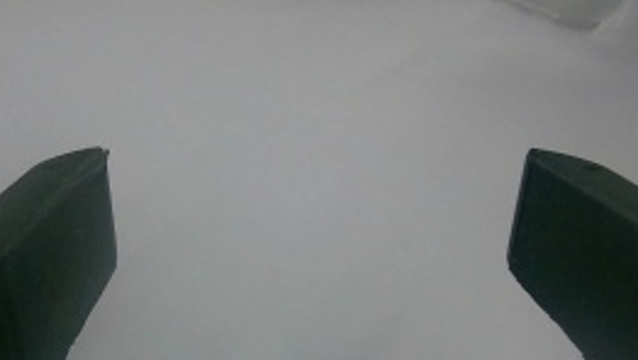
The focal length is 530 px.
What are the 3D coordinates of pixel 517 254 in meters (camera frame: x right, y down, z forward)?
(0.036, 0.014, 0.100)

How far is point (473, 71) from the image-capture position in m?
0.32

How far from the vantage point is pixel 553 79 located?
33.3cm

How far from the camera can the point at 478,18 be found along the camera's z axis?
15.01 inches

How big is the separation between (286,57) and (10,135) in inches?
5.82

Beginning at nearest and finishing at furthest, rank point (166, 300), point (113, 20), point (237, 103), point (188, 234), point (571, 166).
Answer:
point (571, 166)
point (166, 300)
point (188, 234)
point (237, 103)
point (113, 20)

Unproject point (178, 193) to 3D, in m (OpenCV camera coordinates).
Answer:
(-0.056, 0.005, 0.206)

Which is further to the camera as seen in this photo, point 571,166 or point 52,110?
point 52,110

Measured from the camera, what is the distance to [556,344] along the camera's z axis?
0.612 feet

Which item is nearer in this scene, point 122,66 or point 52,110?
point 52,110

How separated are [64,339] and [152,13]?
26.8 cm

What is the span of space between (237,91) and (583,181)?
201mm

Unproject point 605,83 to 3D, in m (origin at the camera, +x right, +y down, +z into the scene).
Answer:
(0.175, -0.059, 0.339)

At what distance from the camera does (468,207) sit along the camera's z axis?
0.23 m

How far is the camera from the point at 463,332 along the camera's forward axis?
18.3cm

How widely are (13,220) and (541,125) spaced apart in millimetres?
274

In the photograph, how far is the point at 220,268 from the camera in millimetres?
183

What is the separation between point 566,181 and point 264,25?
26.0 cm

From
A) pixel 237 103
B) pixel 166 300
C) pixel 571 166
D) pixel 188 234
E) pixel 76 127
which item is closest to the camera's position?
pixel 571 166

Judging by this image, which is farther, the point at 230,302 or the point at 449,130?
the point at 449,130

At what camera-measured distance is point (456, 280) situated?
0.20 metres

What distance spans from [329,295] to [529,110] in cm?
17.9

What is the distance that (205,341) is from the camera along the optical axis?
6.36 inches
